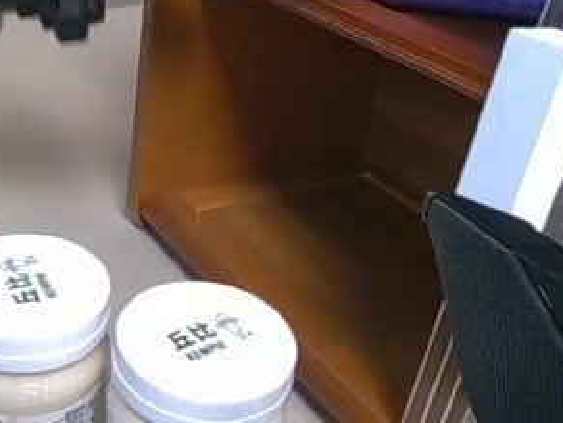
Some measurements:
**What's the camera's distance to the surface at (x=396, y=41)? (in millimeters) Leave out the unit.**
276

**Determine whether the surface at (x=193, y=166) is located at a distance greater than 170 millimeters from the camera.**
yes

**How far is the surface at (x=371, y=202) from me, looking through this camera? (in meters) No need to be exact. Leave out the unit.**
0.46

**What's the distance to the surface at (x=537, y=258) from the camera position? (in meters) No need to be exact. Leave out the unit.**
0.09

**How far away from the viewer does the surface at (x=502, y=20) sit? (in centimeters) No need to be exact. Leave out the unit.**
31

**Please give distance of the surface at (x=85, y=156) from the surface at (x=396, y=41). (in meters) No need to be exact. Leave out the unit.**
0.25

